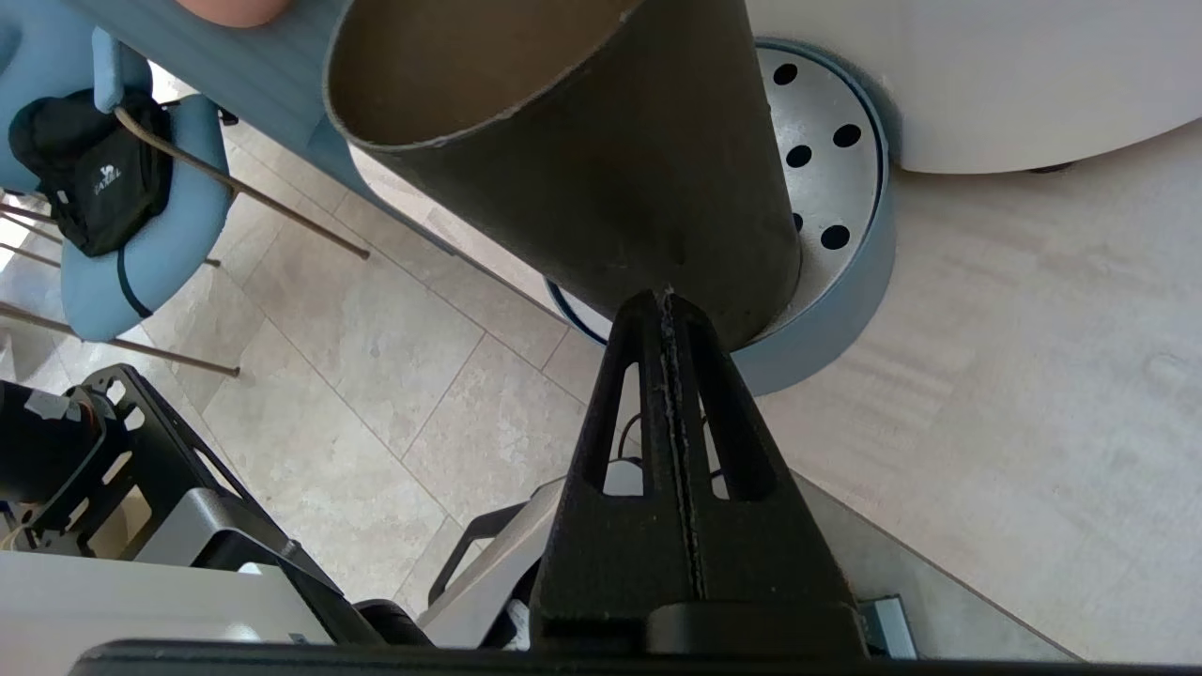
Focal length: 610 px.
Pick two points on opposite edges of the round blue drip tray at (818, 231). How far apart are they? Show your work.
True span: about 10.2 cm
Opposite edges: (807, 377), (833, 60)
Apparent span = sqrt((833 - 807)^2 + (377 - 60)^2) = 318 px
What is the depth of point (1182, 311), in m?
0.170
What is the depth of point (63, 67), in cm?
133.8
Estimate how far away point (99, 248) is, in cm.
130.5
